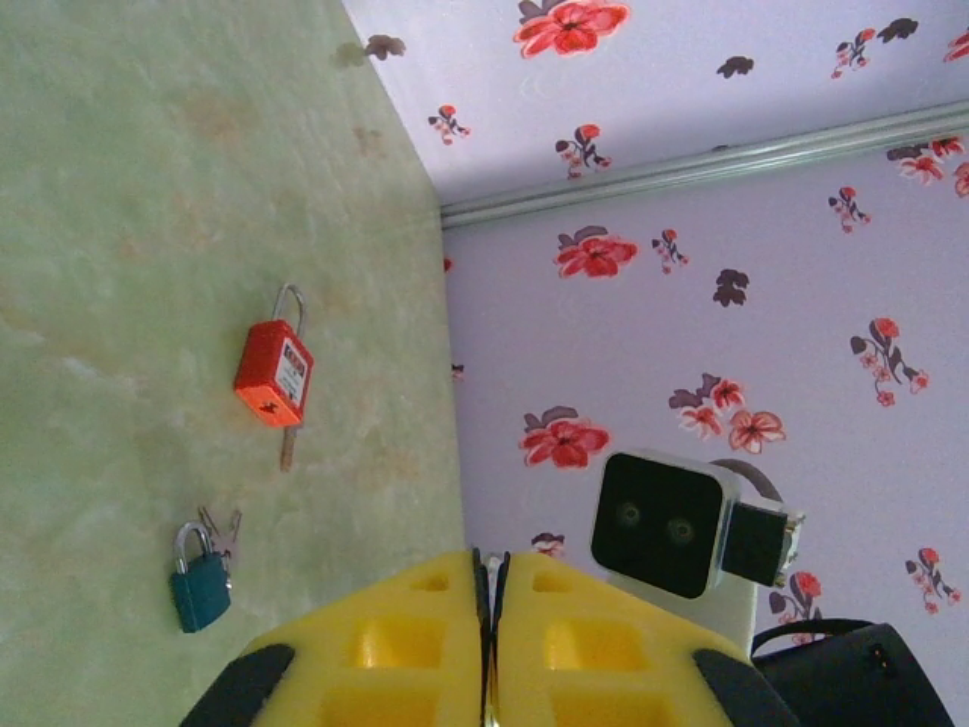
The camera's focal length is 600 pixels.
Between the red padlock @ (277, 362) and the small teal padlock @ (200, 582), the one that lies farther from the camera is the red padlock.
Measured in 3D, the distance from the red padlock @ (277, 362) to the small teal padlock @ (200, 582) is 11 centimeters.
